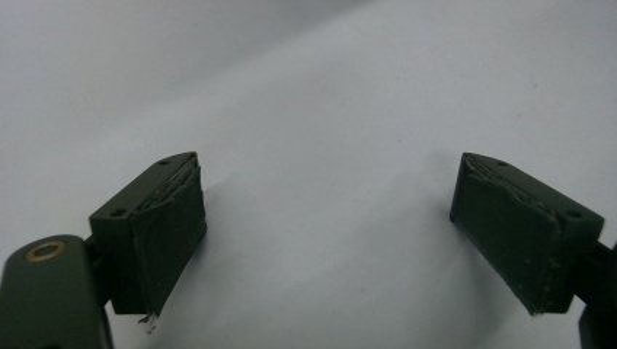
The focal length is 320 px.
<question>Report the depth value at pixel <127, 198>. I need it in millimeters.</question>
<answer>65 millimeters</answer>
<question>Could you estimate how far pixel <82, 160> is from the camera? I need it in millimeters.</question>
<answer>110 millimeters</answer>
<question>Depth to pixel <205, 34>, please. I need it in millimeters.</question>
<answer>137 millimeters</answer>
